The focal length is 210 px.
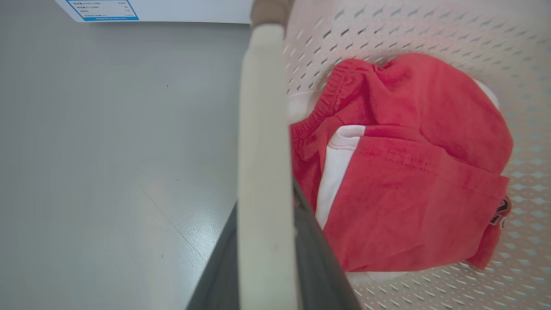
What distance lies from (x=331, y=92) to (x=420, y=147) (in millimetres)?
72

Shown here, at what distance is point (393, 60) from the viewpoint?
0.156 meters

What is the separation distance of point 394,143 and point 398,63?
6.1 centimetres

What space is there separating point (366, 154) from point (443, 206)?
7.1cm

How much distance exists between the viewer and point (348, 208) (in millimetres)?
146

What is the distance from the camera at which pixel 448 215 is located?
0.496ft

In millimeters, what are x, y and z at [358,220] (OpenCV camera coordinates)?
(58, 50, 144)

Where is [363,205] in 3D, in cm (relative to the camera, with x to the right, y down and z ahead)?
(6.2, 3.9, 14.4)

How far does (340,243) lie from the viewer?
144 mm

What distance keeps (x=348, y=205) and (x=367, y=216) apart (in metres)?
0.015

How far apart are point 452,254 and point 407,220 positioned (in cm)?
6.3

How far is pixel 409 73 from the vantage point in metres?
0.146

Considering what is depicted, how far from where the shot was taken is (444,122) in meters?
0.160

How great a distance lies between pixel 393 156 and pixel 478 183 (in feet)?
0.250

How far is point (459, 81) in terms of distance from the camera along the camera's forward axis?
0.159 m

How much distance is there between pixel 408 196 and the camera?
0.462 feet

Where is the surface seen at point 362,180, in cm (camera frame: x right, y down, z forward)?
(6.2, 2.2, 14.5)

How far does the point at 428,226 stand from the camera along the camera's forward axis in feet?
0.473
